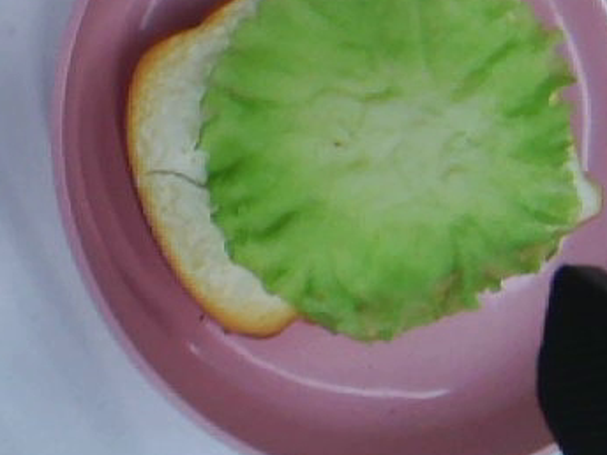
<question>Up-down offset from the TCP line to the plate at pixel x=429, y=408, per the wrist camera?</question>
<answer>4.6 inches down.</answer>
